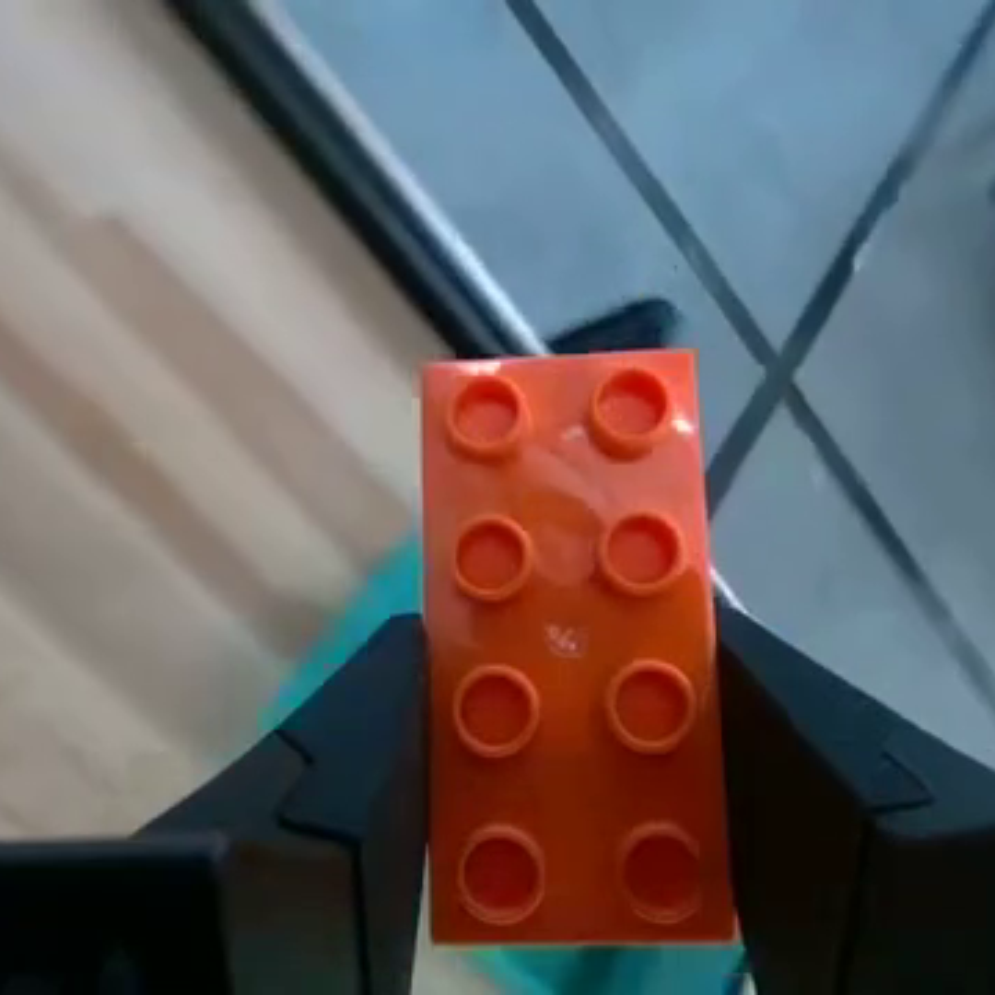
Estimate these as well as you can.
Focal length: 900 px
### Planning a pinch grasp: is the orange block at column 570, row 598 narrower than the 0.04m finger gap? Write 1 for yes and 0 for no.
1

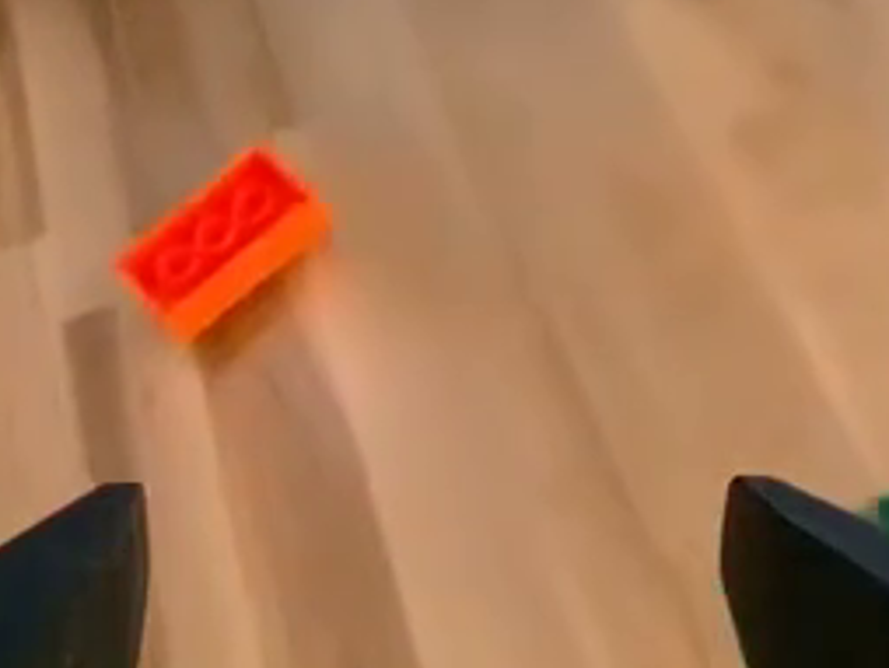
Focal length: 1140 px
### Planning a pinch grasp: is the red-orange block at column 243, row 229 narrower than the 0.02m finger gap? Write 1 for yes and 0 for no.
0

